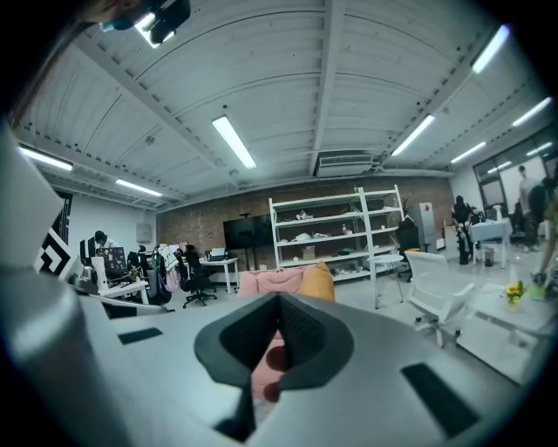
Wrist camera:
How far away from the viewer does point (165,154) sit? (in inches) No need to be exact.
72
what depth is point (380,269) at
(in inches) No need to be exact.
94
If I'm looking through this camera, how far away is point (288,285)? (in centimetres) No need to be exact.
97
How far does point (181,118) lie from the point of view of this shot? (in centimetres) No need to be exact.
128
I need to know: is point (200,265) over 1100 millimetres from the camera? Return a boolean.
true
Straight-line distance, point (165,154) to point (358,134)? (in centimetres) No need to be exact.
373
